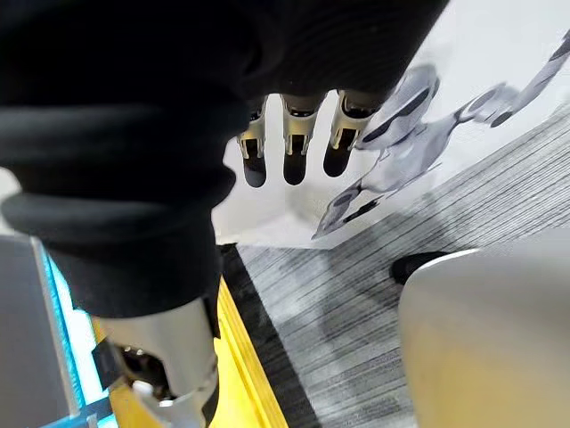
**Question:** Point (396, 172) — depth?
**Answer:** 0.341m

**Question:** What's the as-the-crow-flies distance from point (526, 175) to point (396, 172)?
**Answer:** 0.299m

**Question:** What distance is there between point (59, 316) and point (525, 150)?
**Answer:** 1.340m

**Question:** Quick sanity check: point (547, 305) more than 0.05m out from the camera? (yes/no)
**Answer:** yes

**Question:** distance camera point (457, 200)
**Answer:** 0.499m

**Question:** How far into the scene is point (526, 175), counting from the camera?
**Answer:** 0.452m

